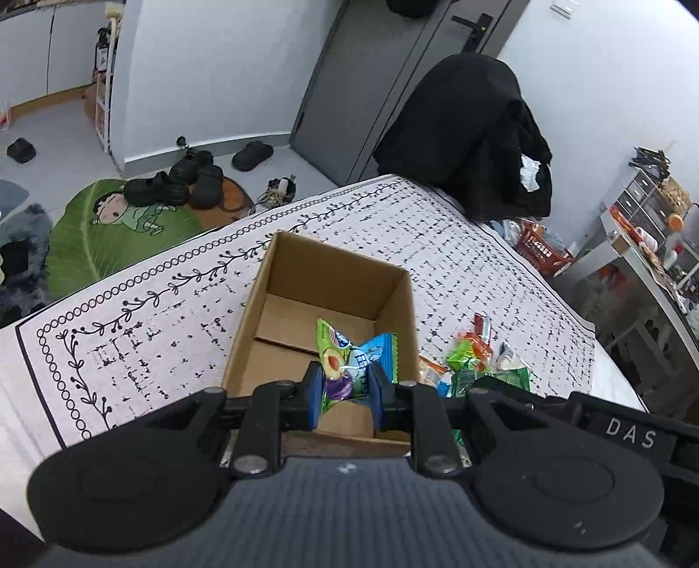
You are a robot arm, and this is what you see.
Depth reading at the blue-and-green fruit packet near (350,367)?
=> approximately 14cm
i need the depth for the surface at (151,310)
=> approximately 30cm
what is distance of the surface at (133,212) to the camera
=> approximately 91cm
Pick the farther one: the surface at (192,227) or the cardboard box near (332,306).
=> the surface at (192,227)
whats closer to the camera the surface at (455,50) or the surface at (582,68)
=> the surface at (582,68)
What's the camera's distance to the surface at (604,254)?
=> approximately 56cm
